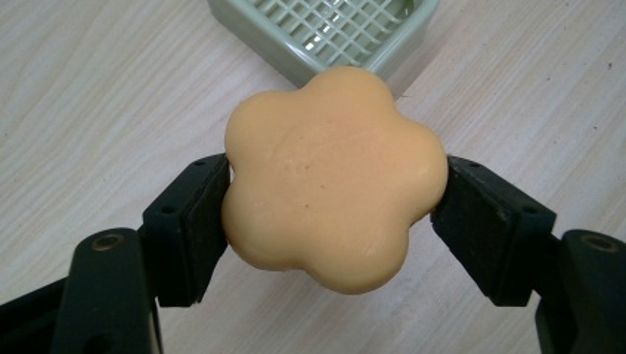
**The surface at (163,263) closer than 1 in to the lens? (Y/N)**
N

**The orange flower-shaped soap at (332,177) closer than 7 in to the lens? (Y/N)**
Y

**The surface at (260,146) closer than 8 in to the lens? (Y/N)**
Y

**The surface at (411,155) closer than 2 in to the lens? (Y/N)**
N

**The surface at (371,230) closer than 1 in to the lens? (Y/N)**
N

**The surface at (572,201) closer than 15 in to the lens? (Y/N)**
Y

